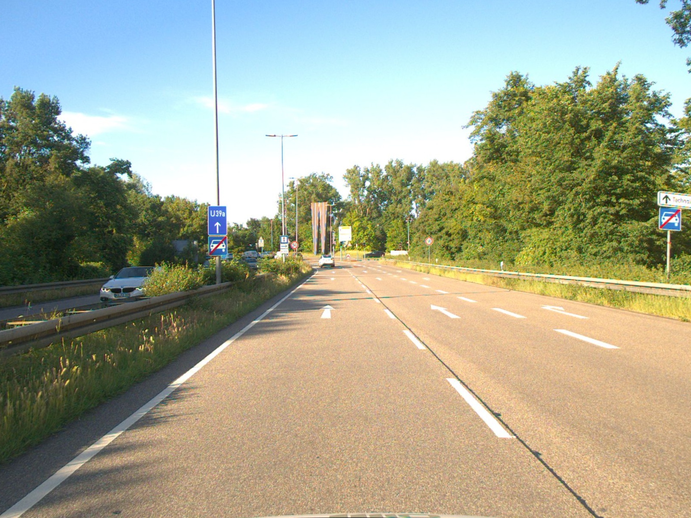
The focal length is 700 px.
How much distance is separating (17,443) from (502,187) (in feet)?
162

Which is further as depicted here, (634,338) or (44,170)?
(44,170)

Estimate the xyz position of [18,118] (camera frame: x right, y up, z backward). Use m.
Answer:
(-29.56, 12.09, -63.05)

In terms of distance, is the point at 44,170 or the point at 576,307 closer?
the point at 576,307

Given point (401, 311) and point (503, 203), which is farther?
point (503, 203)

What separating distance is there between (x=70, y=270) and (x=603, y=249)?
32641mm

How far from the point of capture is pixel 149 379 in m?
8.85

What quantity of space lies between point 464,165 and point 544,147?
2631 cm

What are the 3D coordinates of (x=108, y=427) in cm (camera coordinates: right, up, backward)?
(-217, -146, -639)

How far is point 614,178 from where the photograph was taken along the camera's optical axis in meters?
31.2

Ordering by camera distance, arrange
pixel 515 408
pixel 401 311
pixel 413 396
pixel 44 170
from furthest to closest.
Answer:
pixel 44 170, pixel 401 311, pixel 413 396, pixel 515 408

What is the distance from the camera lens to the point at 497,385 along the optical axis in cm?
857

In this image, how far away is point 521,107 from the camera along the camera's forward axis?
52.6 metres

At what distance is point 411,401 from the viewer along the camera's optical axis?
25.1ft

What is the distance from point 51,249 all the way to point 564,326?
33839 millimetres

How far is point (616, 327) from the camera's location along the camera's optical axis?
15439 millimetres

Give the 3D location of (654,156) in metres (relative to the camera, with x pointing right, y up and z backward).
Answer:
(14.26, 4.54, -32.14)

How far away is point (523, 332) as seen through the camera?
47.6ft

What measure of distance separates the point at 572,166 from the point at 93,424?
94.6 ft

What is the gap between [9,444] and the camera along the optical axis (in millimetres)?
5403

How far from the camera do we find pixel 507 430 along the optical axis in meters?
6.39

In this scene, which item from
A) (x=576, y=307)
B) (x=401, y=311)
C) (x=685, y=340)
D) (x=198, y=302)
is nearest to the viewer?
(x=685, y=340)

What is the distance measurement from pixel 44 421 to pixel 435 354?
265 inches
